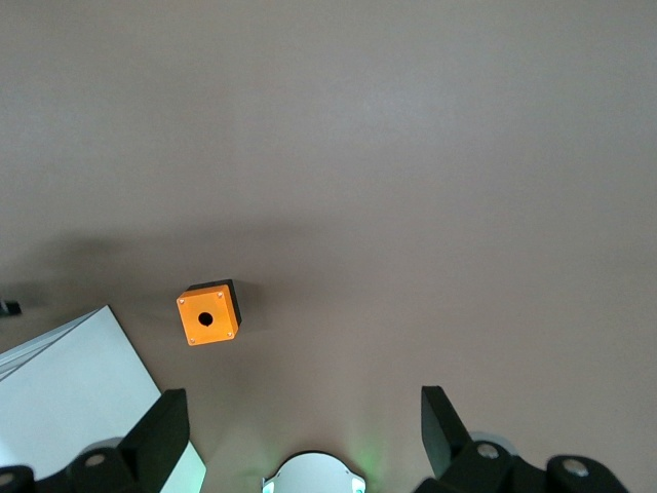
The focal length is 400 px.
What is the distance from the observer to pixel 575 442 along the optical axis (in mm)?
728

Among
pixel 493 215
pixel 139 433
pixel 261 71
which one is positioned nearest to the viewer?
pixel 139 433

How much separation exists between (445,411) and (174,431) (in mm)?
92

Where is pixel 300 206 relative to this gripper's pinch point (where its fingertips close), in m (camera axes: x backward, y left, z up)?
(-0.456, 0.037, 0.124)

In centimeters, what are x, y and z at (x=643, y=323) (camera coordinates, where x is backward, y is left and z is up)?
(-67.5, -53.5, -12.8)

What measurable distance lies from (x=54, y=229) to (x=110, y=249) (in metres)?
0.089

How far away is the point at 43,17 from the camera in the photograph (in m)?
0.552

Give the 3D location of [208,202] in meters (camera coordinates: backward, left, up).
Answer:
(-0.615, 0.189, 0.070)

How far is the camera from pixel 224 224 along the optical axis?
62.4 centimetres

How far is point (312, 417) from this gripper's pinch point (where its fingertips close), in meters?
0.596

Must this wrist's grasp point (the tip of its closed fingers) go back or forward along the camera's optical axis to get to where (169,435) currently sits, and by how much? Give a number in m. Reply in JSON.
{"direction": "back", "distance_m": 0.031}

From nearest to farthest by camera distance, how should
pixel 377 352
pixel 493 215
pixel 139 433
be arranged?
pixel 139 433, pixel 493 215, pixel 377 352

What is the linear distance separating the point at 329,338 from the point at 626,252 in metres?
0.510

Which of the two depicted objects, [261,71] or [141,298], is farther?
[141,298]

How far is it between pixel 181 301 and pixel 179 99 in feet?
0.977

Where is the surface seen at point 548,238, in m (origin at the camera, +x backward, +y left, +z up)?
(-0.638, -0.352, 0.015)

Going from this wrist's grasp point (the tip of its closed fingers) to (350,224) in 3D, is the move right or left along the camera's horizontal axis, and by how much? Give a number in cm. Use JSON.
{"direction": "right", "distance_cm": 4.2}

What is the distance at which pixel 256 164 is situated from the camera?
60.4 cm

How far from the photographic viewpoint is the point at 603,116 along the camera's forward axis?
59.5 cm

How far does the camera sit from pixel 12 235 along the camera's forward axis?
62.1 centimetres

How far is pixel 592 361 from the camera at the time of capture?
0.690m

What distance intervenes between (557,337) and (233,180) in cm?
60.2

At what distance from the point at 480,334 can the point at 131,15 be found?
2.379ft

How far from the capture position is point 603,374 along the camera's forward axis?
0.696 m

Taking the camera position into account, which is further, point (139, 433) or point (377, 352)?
point (377, 352)

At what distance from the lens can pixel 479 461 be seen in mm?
100
